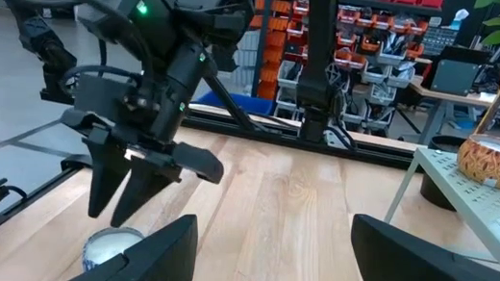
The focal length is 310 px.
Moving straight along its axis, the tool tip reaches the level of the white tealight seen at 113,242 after 17.5 centimeters.
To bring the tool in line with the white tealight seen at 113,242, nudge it left.
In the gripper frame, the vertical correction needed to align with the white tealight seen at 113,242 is 12.3 centimeters down.
